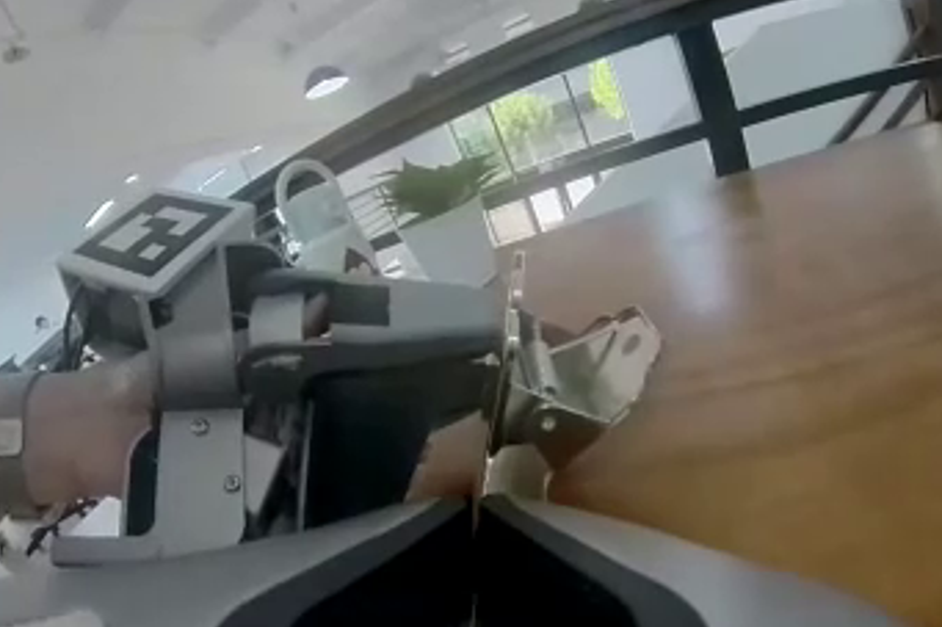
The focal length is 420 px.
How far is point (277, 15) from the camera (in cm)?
411.6
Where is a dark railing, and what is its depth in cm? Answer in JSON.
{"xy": [683, 9], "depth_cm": 51.6}
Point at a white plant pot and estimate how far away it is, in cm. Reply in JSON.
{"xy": [454, 249], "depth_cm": 45.0}
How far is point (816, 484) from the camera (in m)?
0.119
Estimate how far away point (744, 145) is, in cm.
57.8
